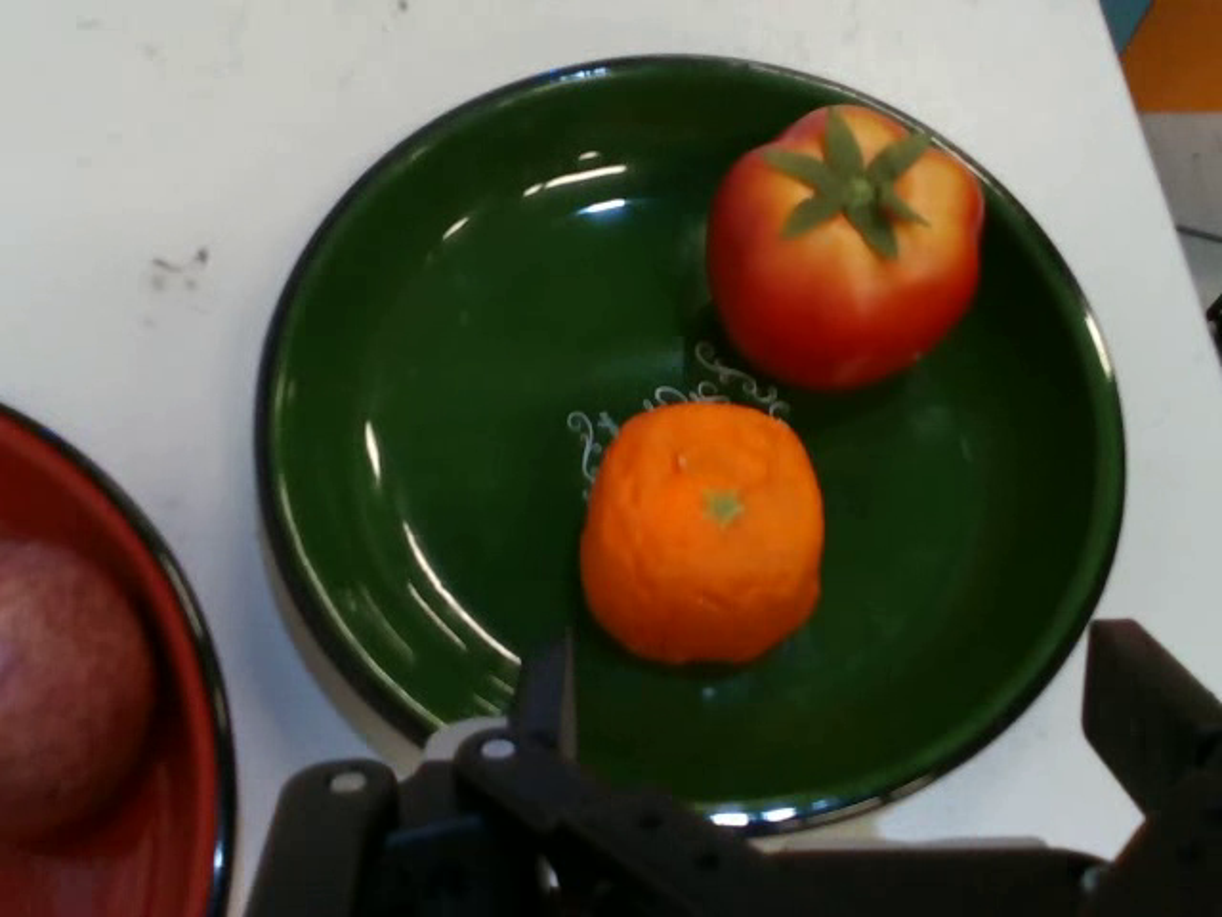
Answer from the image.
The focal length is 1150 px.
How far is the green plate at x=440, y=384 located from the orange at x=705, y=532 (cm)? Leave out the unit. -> 10.6
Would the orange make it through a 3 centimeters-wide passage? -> Nope.
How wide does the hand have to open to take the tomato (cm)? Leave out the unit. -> 7.0
